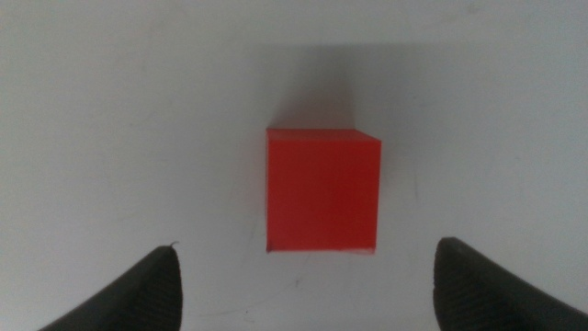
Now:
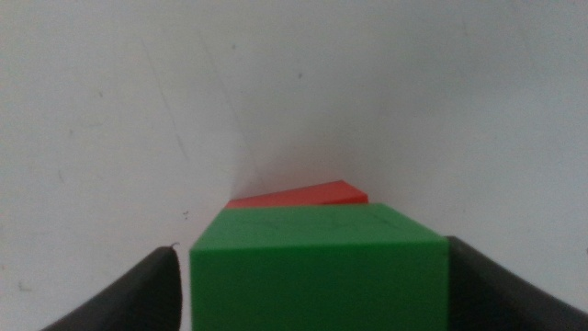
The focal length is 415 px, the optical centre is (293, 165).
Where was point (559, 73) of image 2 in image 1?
out of view
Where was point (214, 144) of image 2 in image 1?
out of view
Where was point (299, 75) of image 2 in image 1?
out of view
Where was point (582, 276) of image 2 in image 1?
out of view
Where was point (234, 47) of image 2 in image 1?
out of view
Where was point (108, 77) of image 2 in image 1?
out of view
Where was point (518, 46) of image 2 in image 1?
out of view
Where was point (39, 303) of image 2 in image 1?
[481, 19]
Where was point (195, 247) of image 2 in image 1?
moved
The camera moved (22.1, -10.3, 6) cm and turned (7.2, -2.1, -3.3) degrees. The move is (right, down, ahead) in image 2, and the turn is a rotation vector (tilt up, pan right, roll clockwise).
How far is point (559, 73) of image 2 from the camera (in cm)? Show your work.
Match in image 1: out of view, so can't triangulate
Depth by eye ≈ 18.8 cm
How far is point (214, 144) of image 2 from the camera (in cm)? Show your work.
Match in image 1: out of view, so can't triangulate
Depth by eye ≈ 17.9 cm
